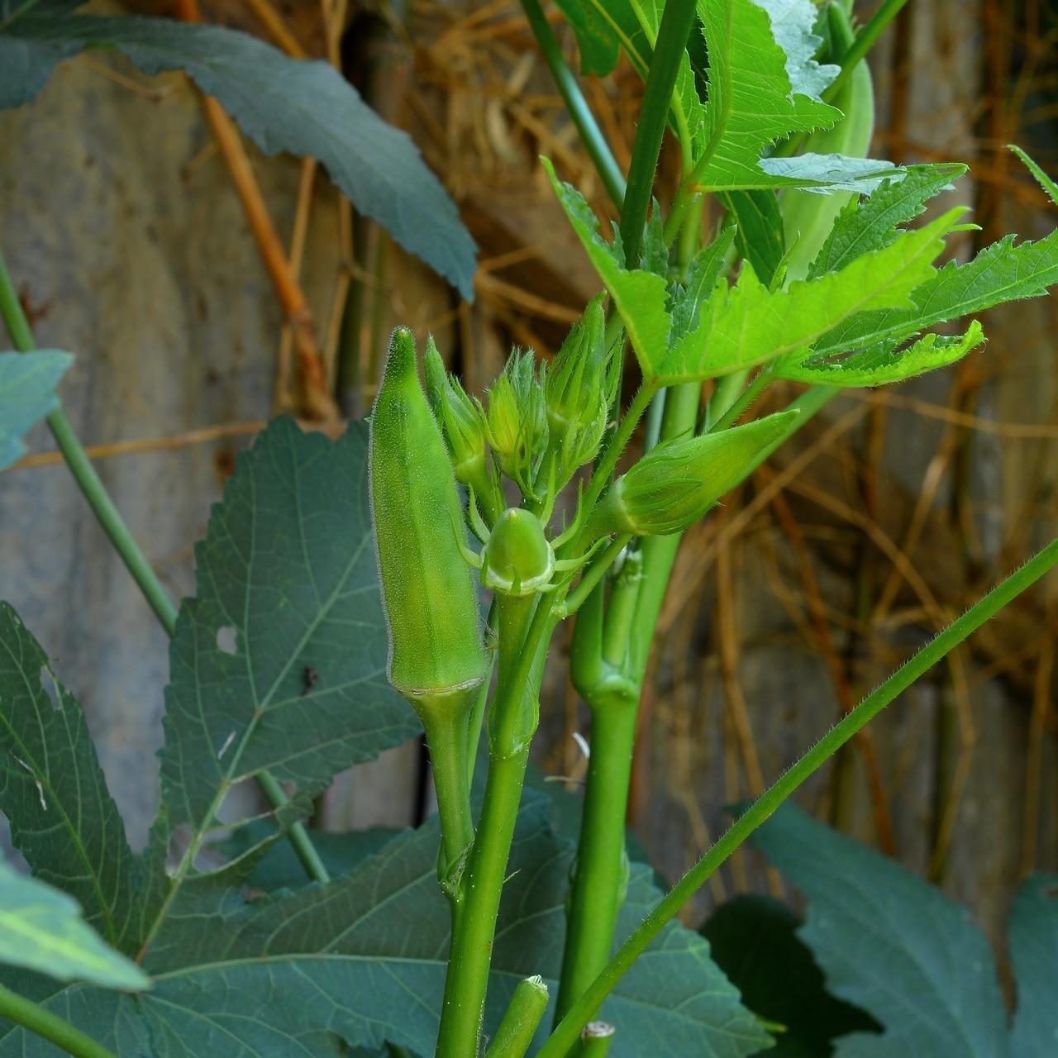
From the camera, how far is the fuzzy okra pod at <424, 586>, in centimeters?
Around 43.1 centimeters
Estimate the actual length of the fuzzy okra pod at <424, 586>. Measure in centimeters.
Around 13.7 centimeters
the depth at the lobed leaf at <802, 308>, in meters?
Around 0.401 meters
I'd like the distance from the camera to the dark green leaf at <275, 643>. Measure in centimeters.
Around 56.8 centimeters
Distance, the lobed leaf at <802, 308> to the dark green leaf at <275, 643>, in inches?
Around 9.3 inches
